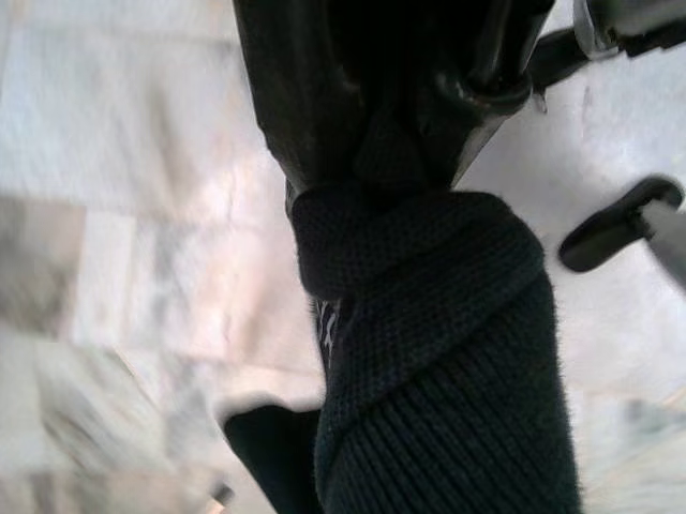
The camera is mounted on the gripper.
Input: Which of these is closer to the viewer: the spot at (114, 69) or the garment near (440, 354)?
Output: the garment near (440, 354)
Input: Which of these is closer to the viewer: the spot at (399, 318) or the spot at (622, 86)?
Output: the spot at (399, 318)
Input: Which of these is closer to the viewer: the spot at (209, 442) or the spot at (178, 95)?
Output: the spot at (178, 95)
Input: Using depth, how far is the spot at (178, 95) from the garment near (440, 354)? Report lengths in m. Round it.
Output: 0.77 m
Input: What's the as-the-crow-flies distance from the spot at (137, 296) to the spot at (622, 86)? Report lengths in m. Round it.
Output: 0.87 m
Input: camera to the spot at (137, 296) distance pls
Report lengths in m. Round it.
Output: 0.81 m
